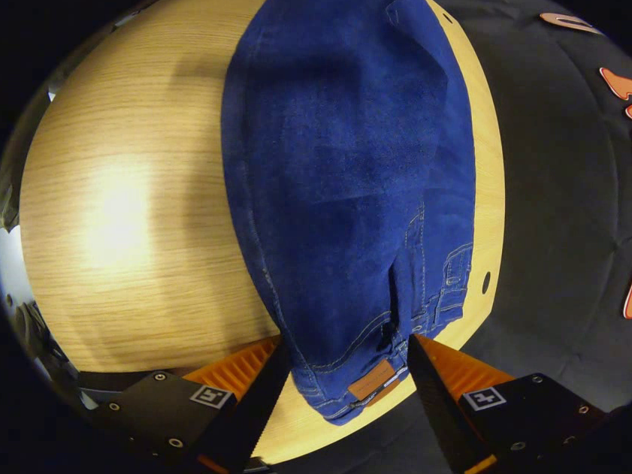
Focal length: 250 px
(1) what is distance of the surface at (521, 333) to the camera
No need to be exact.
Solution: 40 cm.
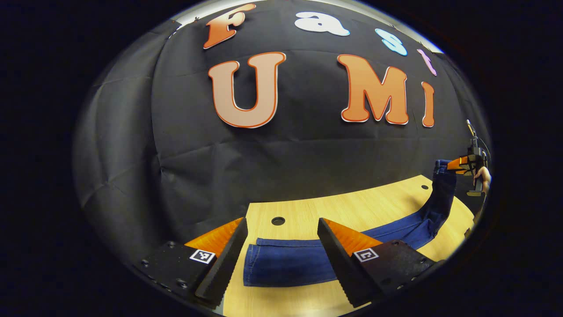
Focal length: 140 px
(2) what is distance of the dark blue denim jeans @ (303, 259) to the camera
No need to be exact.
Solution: 32 cm.
